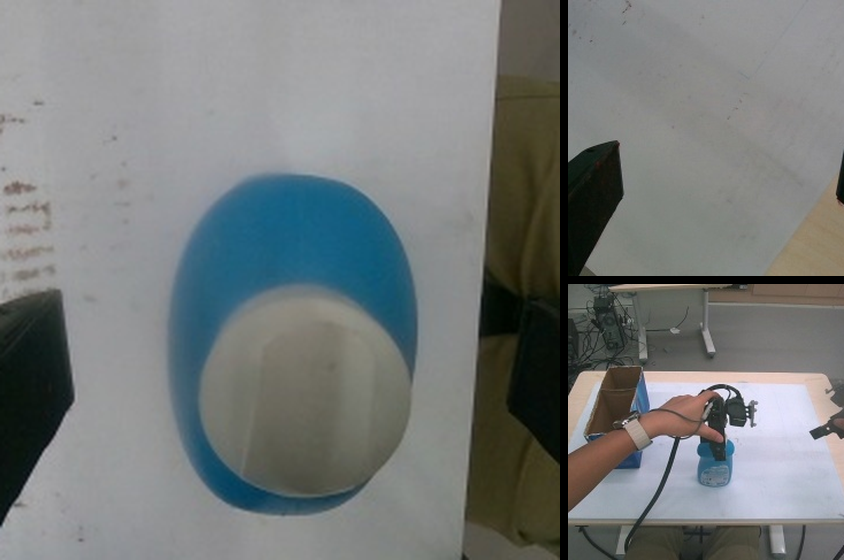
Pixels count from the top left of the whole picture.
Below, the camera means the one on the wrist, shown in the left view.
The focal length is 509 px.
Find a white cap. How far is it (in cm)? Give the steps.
Pixel: (307, 404)
Endpoints: (224, 325), (381, 464)
Span in the image = √((381 − 224)² + (464 − 325)²) = 210 px
Actual span ≈ 3.1 cm
Distance from the camera = focal length × actual span ÷ span in the image = 509 × 3.1 ÷ 210 = 7.5 cm
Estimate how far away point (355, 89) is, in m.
0.248
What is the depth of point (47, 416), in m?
0.090
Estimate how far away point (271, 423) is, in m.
0.072
